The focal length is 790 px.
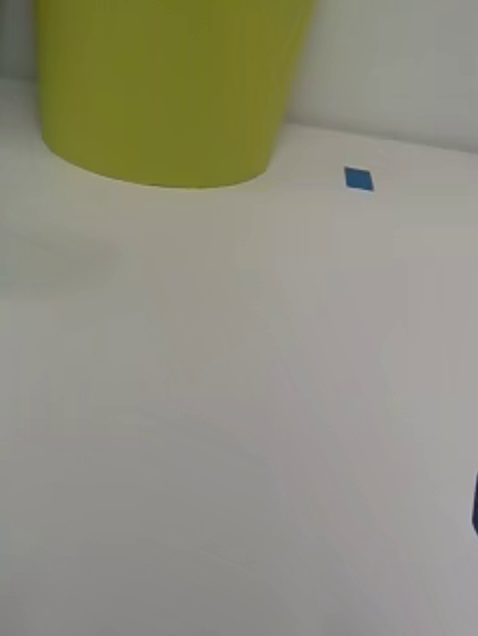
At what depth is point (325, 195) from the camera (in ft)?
1.67

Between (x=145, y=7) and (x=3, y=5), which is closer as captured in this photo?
(x=145, y=7)

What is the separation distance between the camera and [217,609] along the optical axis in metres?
0.23

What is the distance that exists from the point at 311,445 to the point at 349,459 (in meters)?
0.01

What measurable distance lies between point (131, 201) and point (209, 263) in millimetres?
78

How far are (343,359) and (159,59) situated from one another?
0.662 feet

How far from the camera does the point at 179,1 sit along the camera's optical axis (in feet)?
1.34

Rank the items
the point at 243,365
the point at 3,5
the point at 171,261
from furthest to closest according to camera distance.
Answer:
the point at 3,5, the point at 171,261, the point at 243,365

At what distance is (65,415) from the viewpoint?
28.5cm

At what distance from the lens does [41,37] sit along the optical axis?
0.46 metres

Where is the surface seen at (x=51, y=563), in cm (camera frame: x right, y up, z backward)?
(-5.4, -7.0, -23.0)

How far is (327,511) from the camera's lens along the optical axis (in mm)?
267

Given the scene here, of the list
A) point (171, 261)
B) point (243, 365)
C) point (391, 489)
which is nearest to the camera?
point (391, 489)

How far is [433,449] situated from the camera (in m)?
0.30

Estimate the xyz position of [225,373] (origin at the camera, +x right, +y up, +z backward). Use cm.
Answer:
(-0.6, -2.2, -32.3)

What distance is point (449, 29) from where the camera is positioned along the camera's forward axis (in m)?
0.59

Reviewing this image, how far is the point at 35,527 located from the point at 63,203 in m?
0.23

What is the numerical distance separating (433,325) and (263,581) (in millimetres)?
189

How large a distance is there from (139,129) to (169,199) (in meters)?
0.04

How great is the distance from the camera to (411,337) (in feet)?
1.22

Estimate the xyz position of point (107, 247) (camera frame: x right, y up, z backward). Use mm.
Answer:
(-67, 36, -397)

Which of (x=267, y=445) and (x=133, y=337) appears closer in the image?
(x=267, y=445)

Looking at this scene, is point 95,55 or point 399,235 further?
point 399,235
